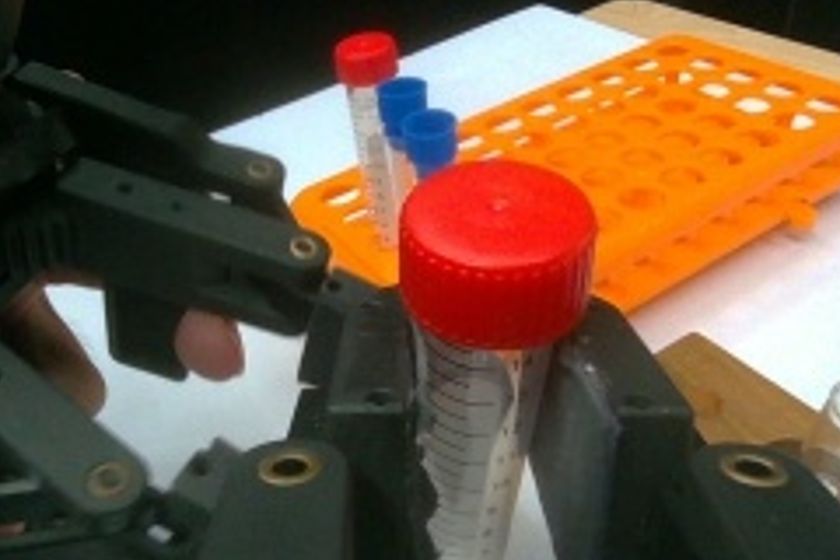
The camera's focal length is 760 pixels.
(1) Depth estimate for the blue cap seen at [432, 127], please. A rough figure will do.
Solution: 23cm
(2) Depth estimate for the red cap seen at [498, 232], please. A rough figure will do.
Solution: 7cm
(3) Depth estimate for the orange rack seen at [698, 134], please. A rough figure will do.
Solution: 33cm
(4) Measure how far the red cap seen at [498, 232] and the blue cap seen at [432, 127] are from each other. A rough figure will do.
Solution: 17cm
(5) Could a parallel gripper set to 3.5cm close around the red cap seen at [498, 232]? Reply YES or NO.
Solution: YES
